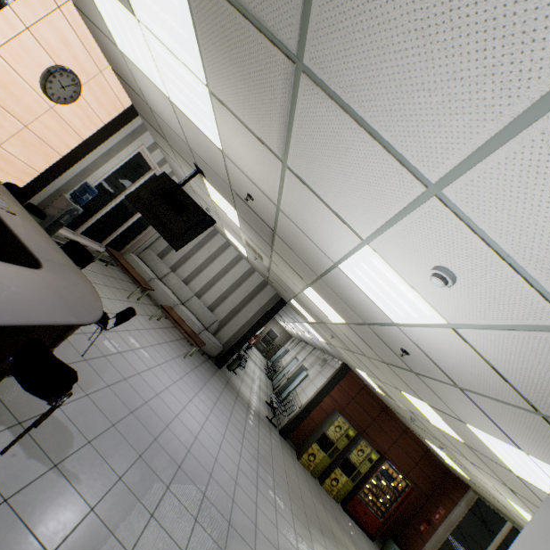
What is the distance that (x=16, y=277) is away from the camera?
9.11 feet

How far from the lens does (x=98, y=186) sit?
6.92 m

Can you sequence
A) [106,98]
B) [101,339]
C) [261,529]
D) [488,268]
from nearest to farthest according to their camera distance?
[488,268] < [261,529] < [101,339] < [106,98]

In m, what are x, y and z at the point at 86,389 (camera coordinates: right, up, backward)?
(-2.38, -1.45, -3.62)

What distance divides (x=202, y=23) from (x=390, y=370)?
5.59m

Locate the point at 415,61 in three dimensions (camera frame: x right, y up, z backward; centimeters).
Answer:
(54, 82, -110)

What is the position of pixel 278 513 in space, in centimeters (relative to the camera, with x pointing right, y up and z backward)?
(7, -435, -518)

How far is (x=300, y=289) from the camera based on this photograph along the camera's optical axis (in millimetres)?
6352

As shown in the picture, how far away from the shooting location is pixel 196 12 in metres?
1.93

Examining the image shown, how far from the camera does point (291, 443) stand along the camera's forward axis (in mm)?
9575

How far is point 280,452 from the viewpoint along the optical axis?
318 inches

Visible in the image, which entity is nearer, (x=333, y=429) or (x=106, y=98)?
(x=106, y=98)

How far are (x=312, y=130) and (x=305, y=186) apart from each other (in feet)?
2.26

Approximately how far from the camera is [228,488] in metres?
4.47

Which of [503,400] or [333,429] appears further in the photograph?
[333,429]

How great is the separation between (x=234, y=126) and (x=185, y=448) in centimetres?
453

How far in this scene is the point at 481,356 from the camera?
238 centimetres

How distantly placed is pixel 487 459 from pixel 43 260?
7.26 meters

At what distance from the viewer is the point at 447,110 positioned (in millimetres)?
1140

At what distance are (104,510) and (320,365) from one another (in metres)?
10.5

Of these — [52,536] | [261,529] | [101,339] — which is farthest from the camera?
[101,339]

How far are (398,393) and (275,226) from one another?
198 inches

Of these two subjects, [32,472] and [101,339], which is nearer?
[32,472]
